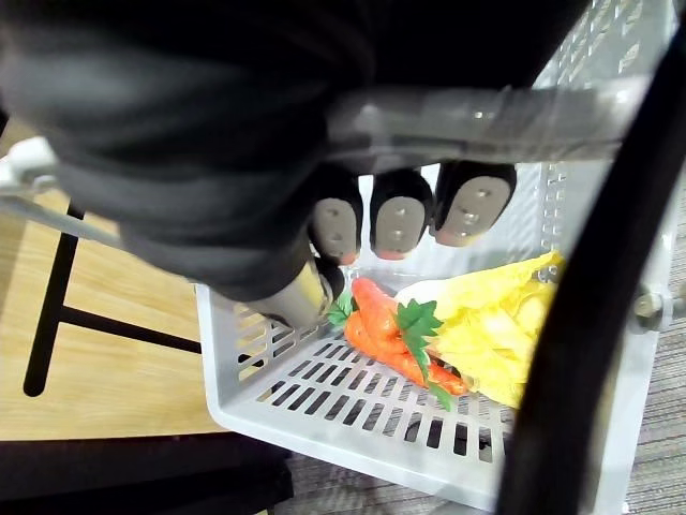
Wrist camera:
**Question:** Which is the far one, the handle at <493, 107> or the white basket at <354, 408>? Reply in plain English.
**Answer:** That would be the white basket.

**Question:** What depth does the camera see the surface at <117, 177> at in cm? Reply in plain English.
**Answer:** Somewhere near 5.0 cm.

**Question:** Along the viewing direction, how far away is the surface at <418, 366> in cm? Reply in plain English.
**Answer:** Roughly 28.9 cm.

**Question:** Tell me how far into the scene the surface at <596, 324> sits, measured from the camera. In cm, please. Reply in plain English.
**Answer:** The depth is 6.8 cm.

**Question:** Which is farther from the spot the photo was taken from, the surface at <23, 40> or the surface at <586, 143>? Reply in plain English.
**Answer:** The surface at <586, 143>.

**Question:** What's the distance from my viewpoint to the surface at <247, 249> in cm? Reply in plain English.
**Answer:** 6.5 cm.

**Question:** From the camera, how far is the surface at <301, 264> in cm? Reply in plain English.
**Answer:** Close to 8.4 cm.

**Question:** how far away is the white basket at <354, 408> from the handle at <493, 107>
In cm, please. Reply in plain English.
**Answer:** About 25.9 cm.

